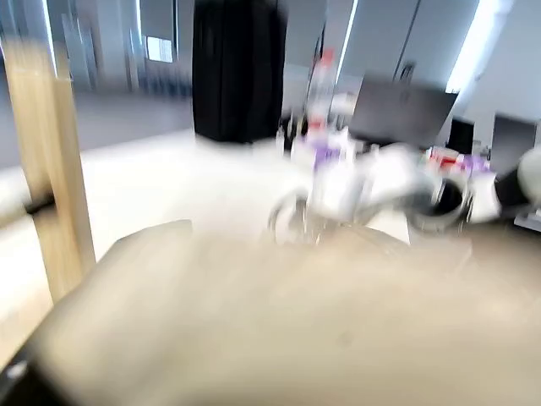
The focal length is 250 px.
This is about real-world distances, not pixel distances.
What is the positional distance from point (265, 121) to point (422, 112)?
609 mm

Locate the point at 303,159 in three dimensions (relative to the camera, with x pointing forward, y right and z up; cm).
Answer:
(70.7, 9.4, 15.7)

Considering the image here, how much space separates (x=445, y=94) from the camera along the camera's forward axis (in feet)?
2.965

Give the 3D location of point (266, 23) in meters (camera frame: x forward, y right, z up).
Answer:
(0.638, -0.008, 0.479)

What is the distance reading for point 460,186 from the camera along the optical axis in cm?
36.9

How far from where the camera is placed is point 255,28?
628mm

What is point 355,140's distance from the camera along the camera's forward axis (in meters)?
1.069

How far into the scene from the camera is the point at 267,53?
0.664 metres

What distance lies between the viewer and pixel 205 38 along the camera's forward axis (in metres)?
0.636

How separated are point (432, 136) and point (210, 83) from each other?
32.31 inches

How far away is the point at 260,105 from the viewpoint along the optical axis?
2.388 feet

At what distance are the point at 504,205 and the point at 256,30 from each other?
0.631 m

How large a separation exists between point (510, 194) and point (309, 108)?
0.589 m

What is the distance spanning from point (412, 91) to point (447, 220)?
0.778 m

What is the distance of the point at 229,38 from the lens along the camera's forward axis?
2.048 feet

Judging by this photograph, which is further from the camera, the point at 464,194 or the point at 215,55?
the point at 215,55

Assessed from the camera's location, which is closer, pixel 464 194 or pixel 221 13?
pixel 464 194

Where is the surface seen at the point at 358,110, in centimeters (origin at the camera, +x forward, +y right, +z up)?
(102.3, 35.5, 42.2)

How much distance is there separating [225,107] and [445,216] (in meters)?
0.587

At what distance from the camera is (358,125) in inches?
41.07
